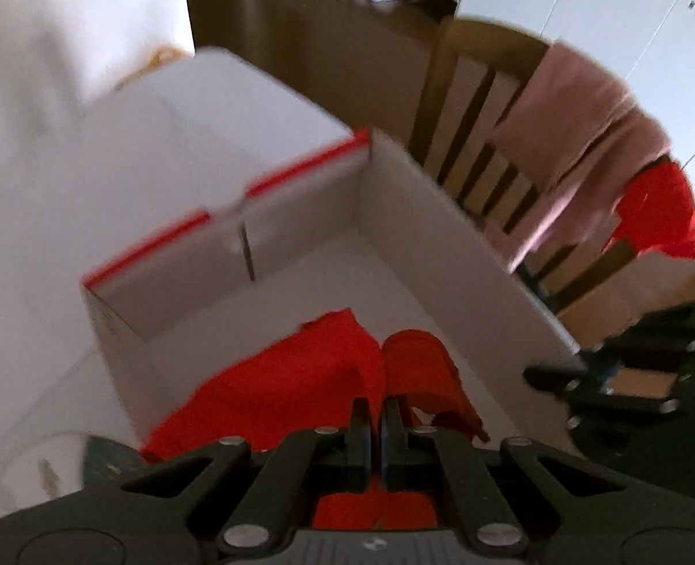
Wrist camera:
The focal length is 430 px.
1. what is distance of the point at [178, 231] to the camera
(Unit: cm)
approx. 23.9 cm
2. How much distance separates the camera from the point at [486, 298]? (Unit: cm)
approx. 26.4 cm
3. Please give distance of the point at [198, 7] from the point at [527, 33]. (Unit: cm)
approx. 199.6 cm
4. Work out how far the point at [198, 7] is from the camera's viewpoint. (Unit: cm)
approx. 182.4 cm
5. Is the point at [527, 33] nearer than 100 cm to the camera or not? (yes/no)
yes
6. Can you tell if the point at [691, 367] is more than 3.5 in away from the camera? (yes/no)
yes
